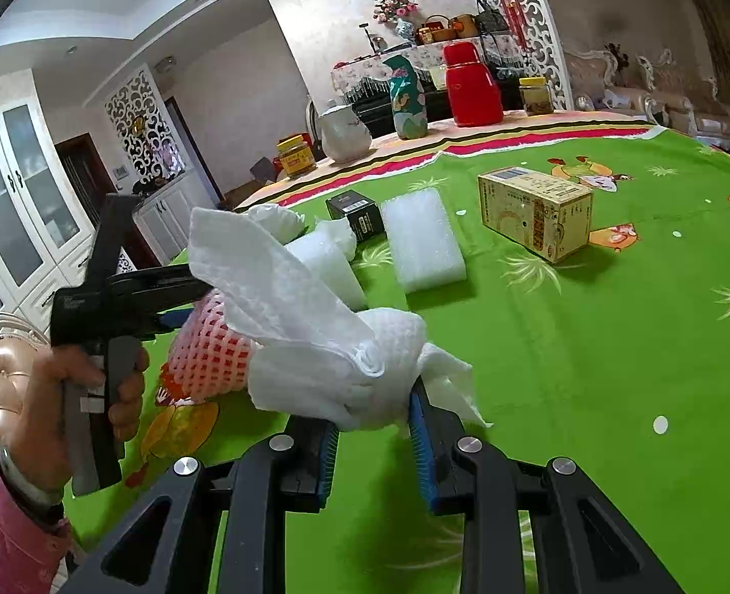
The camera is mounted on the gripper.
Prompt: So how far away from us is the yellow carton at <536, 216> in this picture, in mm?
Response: 210 mm

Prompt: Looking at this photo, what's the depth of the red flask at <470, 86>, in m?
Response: 0.621 m

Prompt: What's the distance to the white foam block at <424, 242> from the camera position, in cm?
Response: 23.3 cm

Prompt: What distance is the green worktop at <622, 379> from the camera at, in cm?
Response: 12.3 cm

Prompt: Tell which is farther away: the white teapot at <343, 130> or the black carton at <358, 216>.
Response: the white teapot

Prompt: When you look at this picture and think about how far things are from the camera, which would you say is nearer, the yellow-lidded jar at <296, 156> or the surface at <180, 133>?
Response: the yellow-lidded jar at <296, 156>

